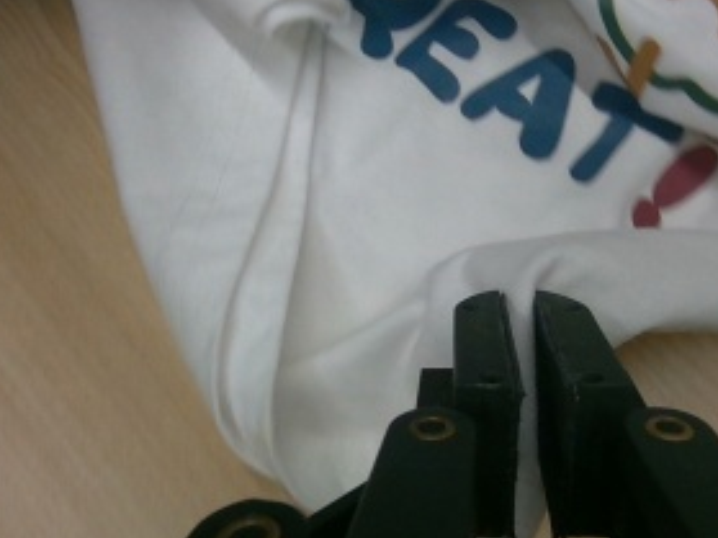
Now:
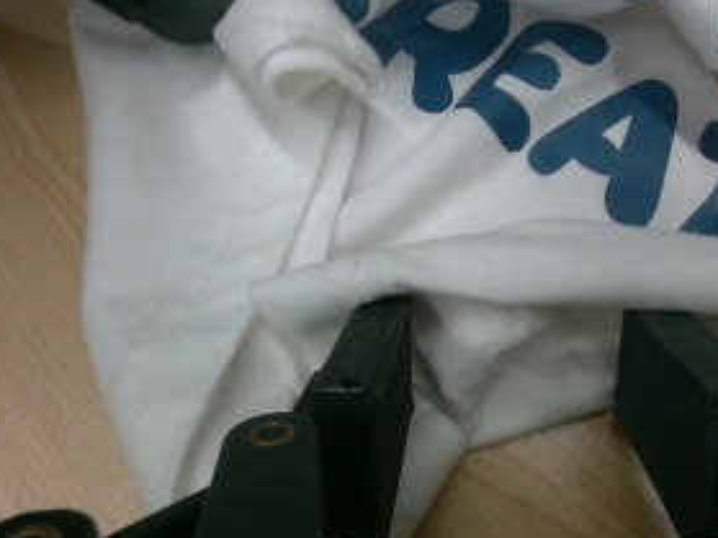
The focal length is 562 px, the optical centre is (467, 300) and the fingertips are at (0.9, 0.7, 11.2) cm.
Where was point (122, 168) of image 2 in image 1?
[127, 94]
